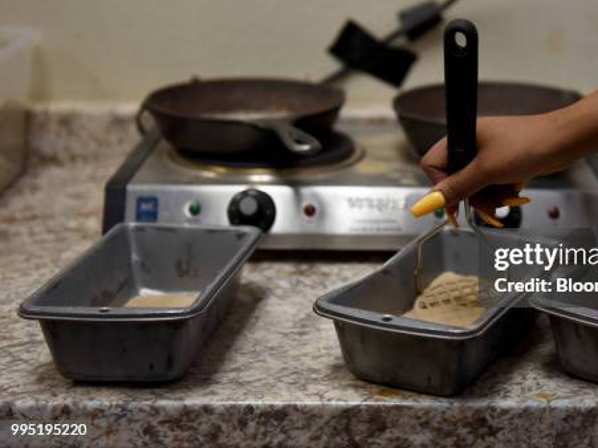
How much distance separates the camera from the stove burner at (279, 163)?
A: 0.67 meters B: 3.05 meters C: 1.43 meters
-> C
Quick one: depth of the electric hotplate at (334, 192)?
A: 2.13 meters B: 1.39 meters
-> B
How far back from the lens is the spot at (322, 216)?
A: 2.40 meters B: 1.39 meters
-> B
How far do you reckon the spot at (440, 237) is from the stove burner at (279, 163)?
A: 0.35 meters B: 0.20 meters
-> B
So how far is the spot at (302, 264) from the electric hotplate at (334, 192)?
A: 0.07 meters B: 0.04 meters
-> A
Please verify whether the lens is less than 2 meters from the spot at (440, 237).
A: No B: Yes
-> B
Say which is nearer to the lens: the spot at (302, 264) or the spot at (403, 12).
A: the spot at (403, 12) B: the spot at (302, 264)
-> B
